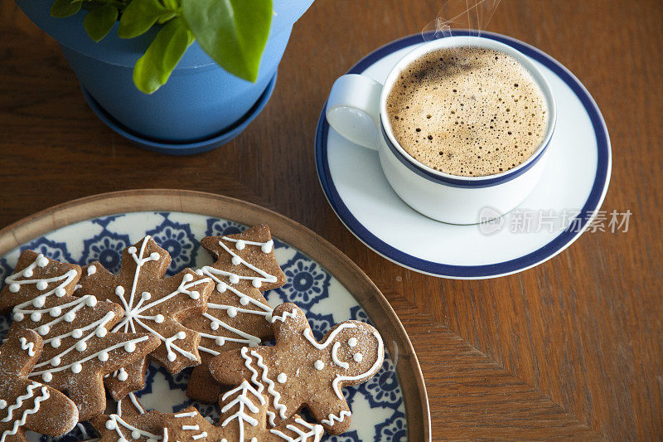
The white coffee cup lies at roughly 52.4 cm from the camera.
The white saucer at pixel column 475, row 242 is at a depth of 54.5 cm.
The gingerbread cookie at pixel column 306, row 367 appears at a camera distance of 51.3 cm.
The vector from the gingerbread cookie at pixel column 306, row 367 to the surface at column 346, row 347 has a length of 2.3 cm.
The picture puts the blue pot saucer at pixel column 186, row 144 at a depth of 58.6 cm.
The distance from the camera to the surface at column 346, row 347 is 51.7 cm.
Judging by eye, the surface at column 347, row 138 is 55.9 cm from the camera.
